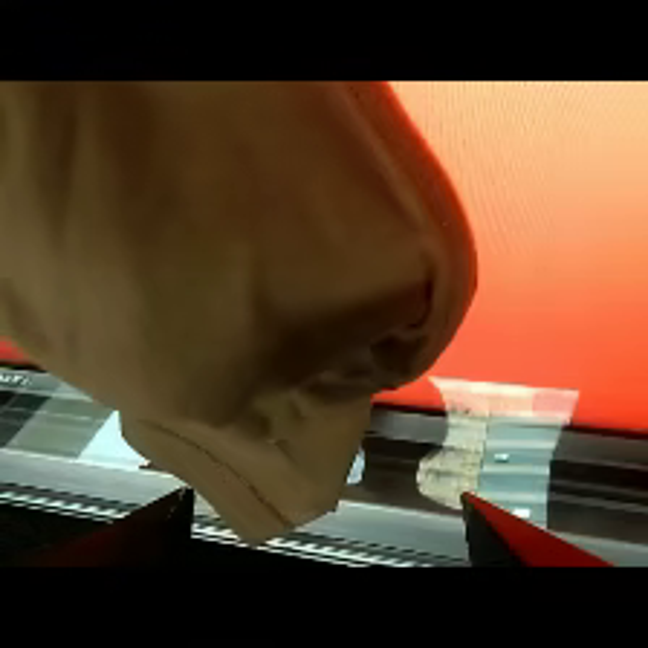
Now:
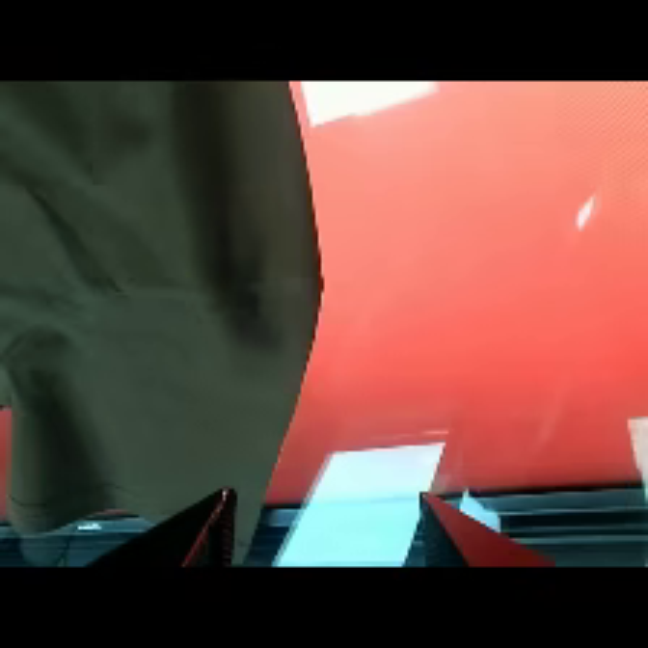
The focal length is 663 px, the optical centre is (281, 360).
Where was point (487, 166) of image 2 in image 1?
out of view
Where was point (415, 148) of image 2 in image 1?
out of view
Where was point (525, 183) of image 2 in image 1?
out of view
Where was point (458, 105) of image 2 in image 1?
out of view
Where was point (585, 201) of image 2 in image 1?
out of view
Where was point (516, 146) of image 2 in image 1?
out of view
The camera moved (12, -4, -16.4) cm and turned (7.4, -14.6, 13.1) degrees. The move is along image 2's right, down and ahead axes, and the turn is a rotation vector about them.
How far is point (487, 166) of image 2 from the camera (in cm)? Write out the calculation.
In image 1: out of view, so can't triangulate
Depth ~ 24.3 cm
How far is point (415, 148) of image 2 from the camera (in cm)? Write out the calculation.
In image 1: out of view, so can't triangulate
Depth ~ 24.7 cm
